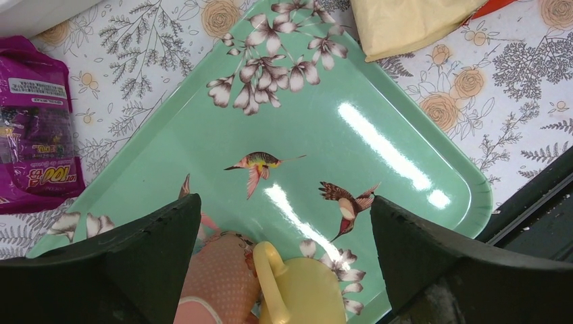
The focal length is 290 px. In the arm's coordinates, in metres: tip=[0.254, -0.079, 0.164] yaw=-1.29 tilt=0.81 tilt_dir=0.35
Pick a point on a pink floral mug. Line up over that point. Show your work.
Pink floral mug: pixel (221, 287)
Going straight down, the gripper lands at: (296, 174)
Offset right in the picture ≈ -0.053 m
Offset up in the picture ≈ -0.080 m
Picture right, in the arm's axes = (cos(yaw), sin(yaw)) = (cos(-1.29), sin(-1.29)) = (0.277, -0.961)
Picture up, in the arm's axes = (-sin(yaw), cos(yaw)) = (0.961, 0.277)
Move = offset right * picture right + offset up * picture up = -0.053 * (0.277, -0.961) + (-0.080) * (0.961, 0.277) = (-0.092, 0.029) m
Target = tip + move = (0.254, -0.079) + (-0.092, 0.029) = (0.162, -0.050) m
Distance to move = sqrt((-0.092)^2 + 0.029^2) = 0.096 m
Lined up before the move (within 0.02 m)? 0.096 >= 0.02, so no
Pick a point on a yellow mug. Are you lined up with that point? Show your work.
Yellow mug: pixel (299, 281)
Going straight down, the gripper lands at: (296, 174)
Offset right in the picture ≈ 0.006 m
Offset up in the picture ≈ -0.092 m
Picture right, in the arm's axes = (cos(yaw), sin(yaw)) = (cos(-1.29), sin(-1.29)) = (0.277, -0.961)
Picture up, in the arm's axes = (-sin(yaw), cos(yaw)) = (0.961, 0.277)
Move = offset right * picture right + offset up * picture up = 0.006 * (0.277, -0.961) + (-0.092) * (0.961, 0.277) = (-0.087, -0.031) m
Target = tip + move = (0.254, -0.079) + (-0.087, -0.031) = (0.167, -0.110) m
Distance to move = sqrt((-0.087)^2 + (-0.031)^2) = 0.092 m
Lined up (within 0.02 m)? 0.092 >= 0.02, so no
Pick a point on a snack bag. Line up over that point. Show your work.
Snack bag: pixel (40, 170)
Going straight down, the gripper lands at: (296, 174)
Offset right in the picture ≈ -0.234 m
Offset up in the picture ≈ 0.006 m
Picture right, in the arm's axes = (cos(yaw), sin(yaw)) = (cos(-1.29), sin(-1.29)) = (0.277, -0.961)
Picture up, in the arm's axes = (-sin(yaw), cos(yaw)) = (0.961, 0.277)
Move = offset right * picture right + offset up * picture up = -0.234 * (0.277, -0.961) + 0.006 * (0.961, 0.277) = (-0.059, 0.227) m
Target = tip + move = (0.254, -0.079) + (-0.059, 0.227) = (0.195, 0.148) m
Distance to move = sqrt((-0.059)^2 + 0.227^2) = 0.235 m
Lined up before the move (within 0.02 m)? 0.235 >= 0.02, so no
